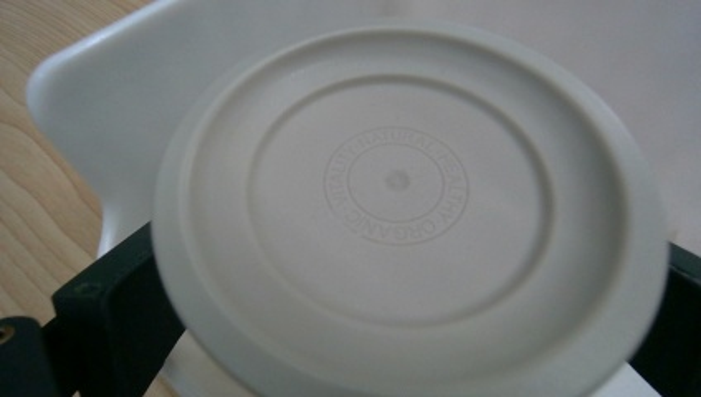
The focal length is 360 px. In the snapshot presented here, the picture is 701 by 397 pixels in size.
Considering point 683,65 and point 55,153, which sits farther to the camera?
point 55,153

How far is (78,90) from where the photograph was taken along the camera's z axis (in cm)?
7.6

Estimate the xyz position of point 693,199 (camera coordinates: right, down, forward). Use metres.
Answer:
(0.113, 0.000, 0.117)

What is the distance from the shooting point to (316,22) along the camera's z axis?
0.396ft

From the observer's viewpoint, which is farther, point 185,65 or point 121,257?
point 185,65

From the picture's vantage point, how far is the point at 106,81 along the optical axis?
0.080m

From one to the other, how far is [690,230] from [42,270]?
0.244 m

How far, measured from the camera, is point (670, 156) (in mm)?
114

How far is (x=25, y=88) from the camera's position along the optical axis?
205 mm

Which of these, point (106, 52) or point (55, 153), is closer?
point (106, 52)

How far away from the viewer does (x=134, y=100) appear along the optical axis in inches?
3.40

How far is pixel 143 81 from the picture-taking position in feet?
0.284

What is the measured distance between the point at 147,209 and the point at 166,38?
45 mm

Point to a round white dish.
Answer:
(405,205)

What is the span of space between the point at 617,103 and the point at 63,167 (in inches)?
9.16

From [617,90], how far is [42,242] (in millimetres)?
224

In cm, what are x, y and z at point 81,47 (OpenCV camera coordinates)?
(-5.6, -3.2, 7.4)

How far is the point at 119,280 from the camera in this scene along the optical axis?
62 mm
